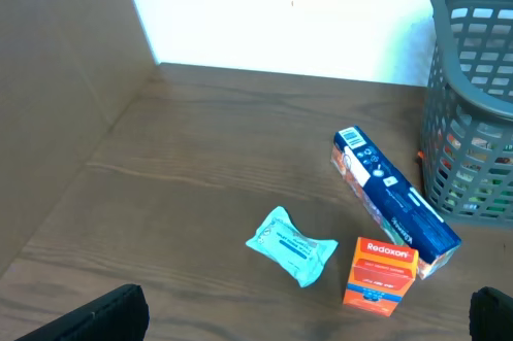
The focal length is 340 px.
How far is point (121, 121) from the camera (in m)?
0.72
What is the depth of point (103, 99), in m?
0.68
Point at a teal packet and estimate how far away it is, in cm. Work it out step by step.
Position in the image: (300, 252)
Edges: (263, 221), (322, 267)
Size in the image = sqrt((322 - 263)**2 + (267 - 221)**2) = 75 px
Real size ~ 11.8 cm
Depth = focal length * real size / size in the image = 340 * 11.8 / 75 = 53.5 cm
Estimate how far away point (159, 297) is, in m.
0.49
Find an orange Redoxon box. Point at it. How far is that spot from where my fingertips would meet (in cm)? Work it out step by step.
Where the fingertips would meet: at (303, 303), depth ~ 9.5 cm
Orange Redoxon box: at (383, 271), depth ~ 36.3 cm
Ahead = object depth - fingertip depth = 36.3 - 9.5 = 26.8 cm
Right of the fingertips ~ 8.4 cm
Down from the fingertips ~ 6.0 cm
Total distance = sqrt(ahead**2 + right**2 + down**2) = sqrt(26.8**2 + 8.4**2 + 6.0**2) = 28.7 cm
